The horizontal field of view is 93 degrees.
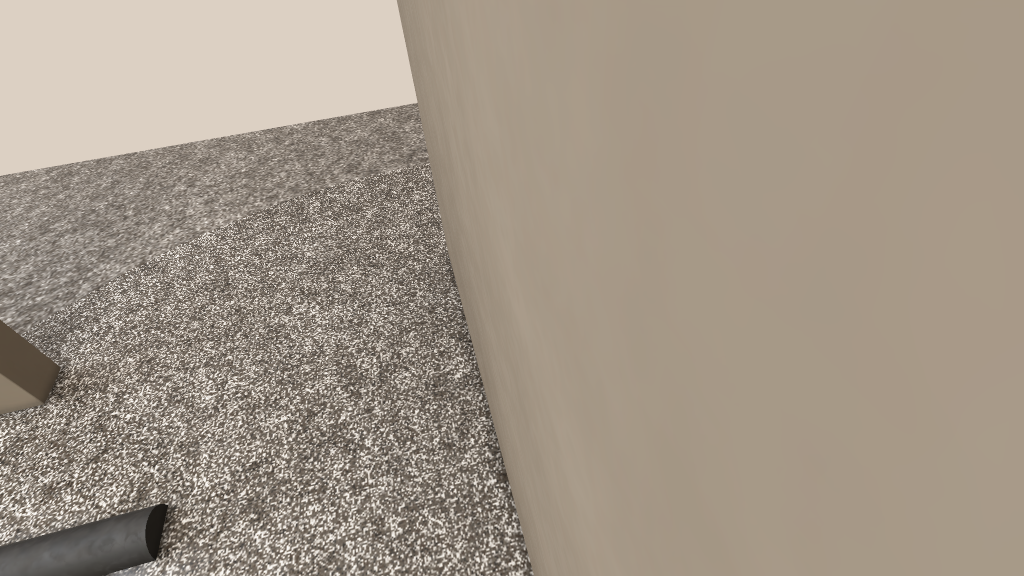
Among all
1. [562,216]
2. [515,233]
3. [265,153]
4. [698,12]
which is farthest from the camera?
[265,153]

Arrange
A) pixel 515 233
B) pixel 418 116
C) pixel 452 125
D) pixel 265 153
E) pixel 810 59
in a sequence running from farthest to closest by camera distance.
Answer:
pixel 418 116, pixel 265 153, pixel 452 125, pixel 515 233, pixel 810 59

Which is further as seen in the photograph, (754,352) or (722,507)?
(722,507)

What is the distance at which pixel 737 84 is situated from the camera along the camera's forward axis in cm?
9.1

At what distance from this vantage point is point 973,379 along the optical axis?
0.061m

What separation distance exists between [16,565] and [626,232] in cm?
187.0

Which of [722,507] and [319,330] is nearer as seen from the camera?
[722,507]

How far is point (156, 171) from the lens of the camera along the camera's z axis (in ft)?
8.891

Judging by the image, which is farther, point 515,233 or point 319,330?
point 319,330

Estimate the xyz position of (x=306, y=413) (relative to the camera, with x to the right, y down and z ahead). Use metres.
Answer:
(-0.674, 0.411, 1.609)

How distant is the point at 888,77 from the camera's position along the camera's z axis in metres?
0.063

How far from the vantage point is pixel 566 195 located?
21.3 cm

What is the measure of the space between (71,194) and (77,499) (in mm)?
1914

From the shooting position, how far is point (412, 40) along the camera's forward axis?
1091 mm

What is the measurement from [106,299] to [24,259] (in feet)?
2.020

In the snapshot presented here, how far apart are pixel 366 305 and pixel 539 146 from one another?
179.1 centimetres

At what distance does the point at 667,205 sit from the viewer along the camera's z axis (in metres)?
0.127

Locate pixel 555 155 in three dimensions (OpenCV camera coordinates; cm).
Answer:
(1.9, -5.8, 21.5)

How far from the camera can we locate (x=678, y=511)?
0.553ft

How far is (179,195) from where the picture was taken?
2533 mm

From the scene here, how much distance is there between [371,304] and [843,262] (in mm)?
1949

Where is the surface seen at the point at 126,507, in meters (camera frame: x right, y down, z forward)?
(-1.122, 0.639, 1.428)

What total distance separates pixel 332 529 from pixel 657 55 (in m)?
1.527
